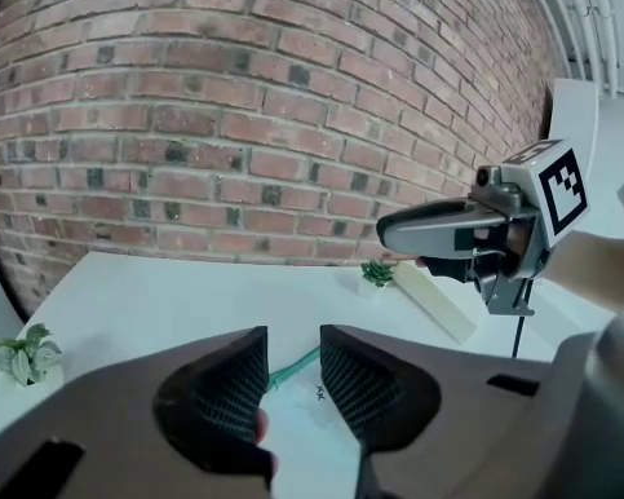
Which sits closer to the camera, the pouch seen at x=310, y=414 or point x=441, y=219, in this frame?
Point x=441, y=219 is the nearer one.

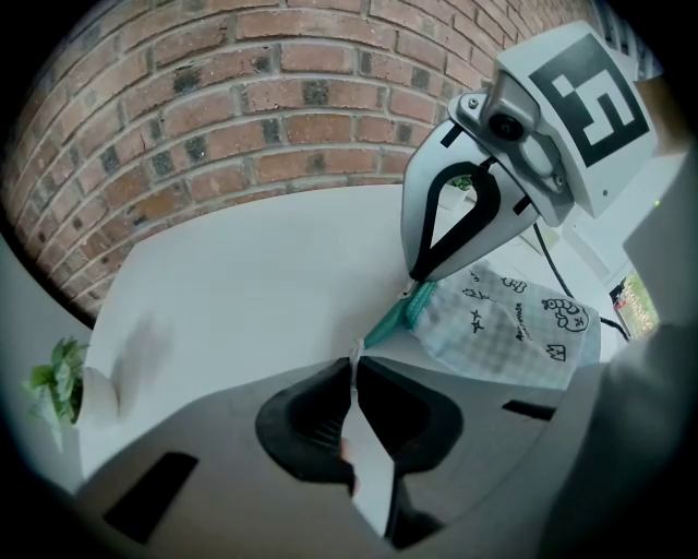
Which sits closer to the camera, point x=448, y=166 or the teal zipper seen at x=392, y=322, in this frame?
Point x=448, y=166 is the nearer one.

